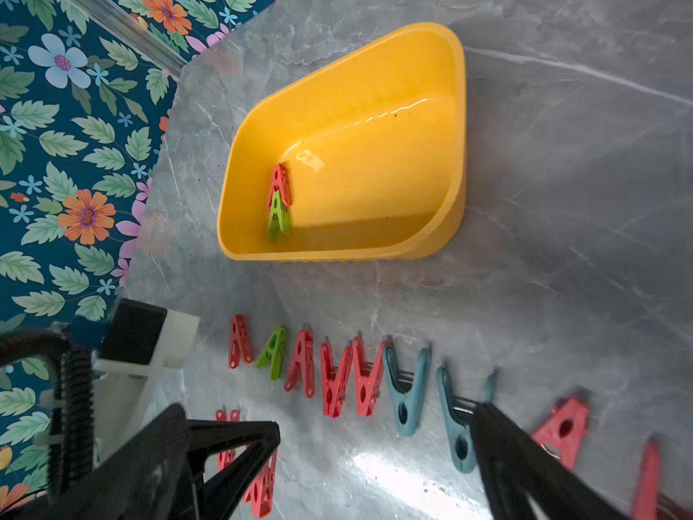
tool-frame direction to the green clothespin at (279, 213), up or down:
Down
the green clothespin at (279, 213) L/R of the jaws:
Left
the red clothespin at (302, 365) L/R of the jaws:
Left
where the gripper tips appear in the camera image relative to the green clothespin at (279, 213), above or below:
Below
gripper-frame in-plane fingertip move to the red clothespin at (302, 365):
2 centimetres left, 12 centimetres down
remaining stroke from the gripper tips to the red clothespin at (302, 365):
14 centimetres
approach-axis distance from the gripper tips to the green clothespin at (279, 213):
25 centimetres
